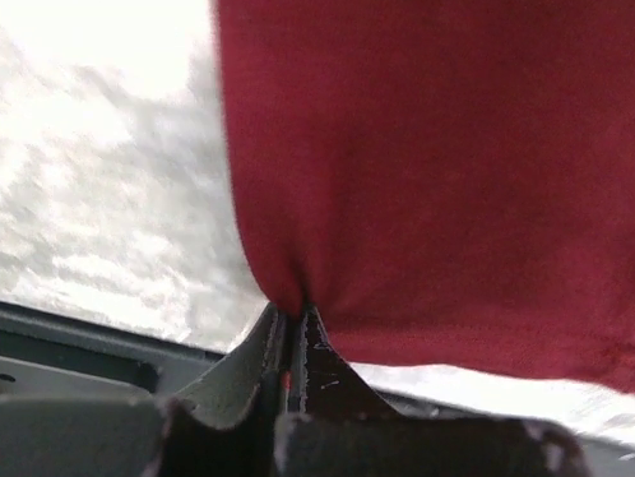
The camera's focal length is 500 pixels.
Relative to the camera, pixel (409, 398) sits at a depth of 19.4 centimeters.
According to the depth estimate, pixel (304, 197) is 11.5 centimeters from the camera.
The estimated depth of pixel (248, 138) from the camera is 10.4 centimeters.
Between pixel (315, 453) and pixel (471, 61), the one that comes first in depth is pixel (315, 453).
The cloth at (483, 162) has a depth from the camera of 10.6 centimeters.
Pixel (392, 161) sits 10.7 centimeters from the camera.
